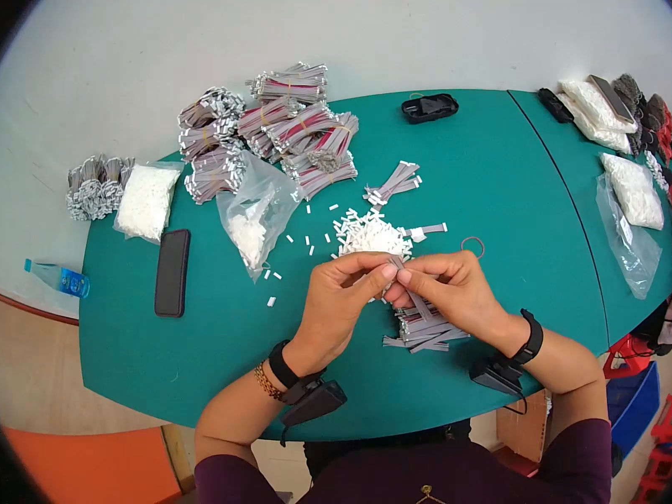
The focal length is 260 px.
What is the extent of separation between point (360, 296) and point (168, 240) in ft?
1.321

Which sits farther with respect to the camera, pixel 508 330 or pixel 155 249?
pixel 155 249

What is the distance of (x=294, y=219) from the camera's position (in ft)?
1.311

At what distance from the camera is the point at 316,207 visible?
1.304 feet

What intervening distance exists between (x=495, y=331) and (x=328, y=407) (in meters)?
0.178

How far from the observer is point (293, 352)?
23.9 centimetres

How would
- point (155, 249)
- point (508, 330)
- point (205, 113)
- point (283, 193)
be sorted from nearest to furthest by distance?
point (508, 330) < point (283, 193) < point (205, 113) < point (155, 249)

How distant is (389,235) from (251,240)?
0.668 feet

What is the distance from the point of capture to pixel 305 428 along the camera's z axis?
31.6cm

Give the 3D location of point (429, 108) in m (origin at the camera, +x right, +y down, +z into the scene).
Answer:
(0.171, -0.269, 0.406)

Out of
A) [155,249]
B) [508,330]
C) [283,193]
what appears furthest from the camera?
[155,249]

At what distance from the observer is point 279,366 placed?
0.246 metres

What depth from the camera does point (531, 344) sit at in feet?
0.663

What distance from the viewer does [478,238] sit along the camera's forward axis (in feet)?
1.105

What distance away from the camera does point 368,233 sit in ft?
1.174

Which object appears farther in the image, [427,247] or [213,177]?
[213,177]

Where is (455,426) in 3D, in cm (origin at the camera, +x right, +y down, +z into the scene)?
(24.4, 37.3, 41.2)

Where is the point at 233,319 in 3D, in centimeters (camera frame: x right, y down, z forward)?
(-15.8, 10.2, 36.3)

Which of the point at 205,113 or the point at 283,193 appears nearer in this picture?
the point at 283,193

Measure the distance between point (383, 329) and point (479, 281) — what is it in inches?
5.89

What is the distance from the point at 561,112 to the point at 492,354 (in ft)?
1.979

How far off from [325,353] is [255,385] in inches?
3.71

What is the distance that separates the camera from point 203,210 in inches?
16.96
